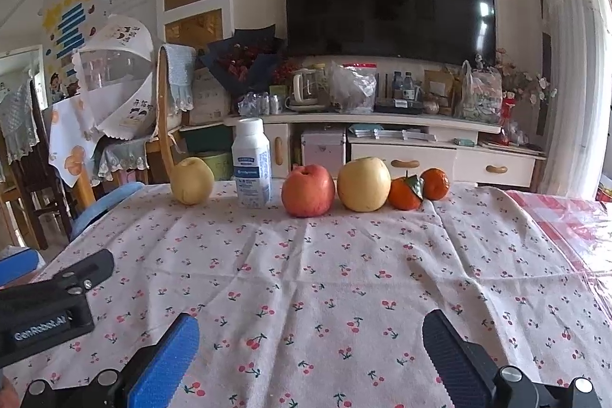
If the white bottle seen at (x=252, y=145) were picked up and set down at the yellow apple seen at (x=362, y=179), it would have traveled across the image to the right.
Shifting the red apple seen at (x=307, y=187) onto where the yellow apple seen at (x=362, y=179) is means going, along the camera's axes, 3.0 in right, 0.6 in up and 0.4 in forward.
